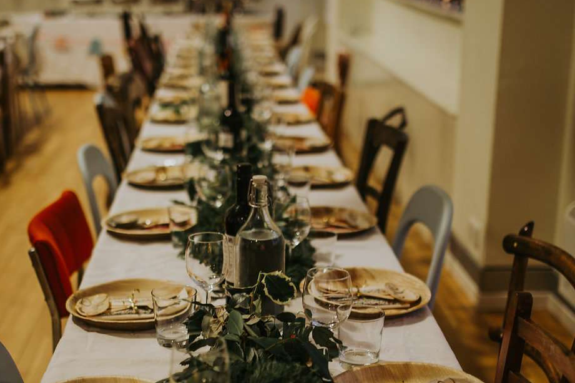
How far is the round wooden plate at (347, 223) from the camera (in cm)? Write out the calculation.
Edges: (310, 220), (376, 223)
True size ~ 20.0 cm
Size in pixels = sqrt((376 - 310)**2 + (223 - 220)**2) = 66 px
Focal length ~ 850 px
Depth = focal length * true size / size in pixels = 850 * 20.0 / 66 = 257.6 cm
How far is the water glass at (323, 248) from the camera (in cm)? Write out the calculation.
Edges: (326, 234), (326, 268)
True size ~ 9.2 cm
Size in pixels = 268 - 234 = 34 px
Depth = focal length * true size / size in pixels = 850 * 9.2 / 34 = 230.0 cm
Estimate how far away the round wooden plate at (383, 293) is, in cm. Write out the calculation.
Edges: (352, 289), (430, 299)
True size ~ 19.3 cm
Size in pixels = sqrt((430 - 352)**2 + (299 - 289)**2) = 79 px
Depth = focal length * true size / size in pixels = 850 * 19.3 / 79 = 207.7 cm
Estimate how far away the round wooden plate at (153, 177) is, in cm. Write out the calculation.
Edges: (125, 179), (190, 176)
True size ~ 23.5 cm
Size in pixels = sqrt((190 - 125)**2 + (179 - 176)**2) = 65 px
Depth = focal length * true size / size in pixels = 850 * 23.5 / 65 = 307.3 cm
